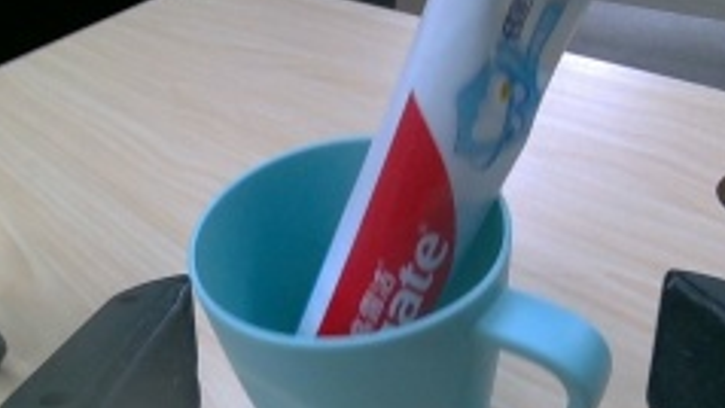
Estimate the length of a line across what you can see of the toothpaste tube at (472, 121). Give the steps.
Real size ≈ 3.5 cm
Edges: (400, 85), (520, 145)
Size in pixels = √((520 − 400)² + (145 − 85)²) = 134 px
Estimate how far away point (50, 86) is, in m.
0.514
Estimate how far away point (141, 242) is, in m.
0.352
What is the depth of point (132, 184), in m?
0.396
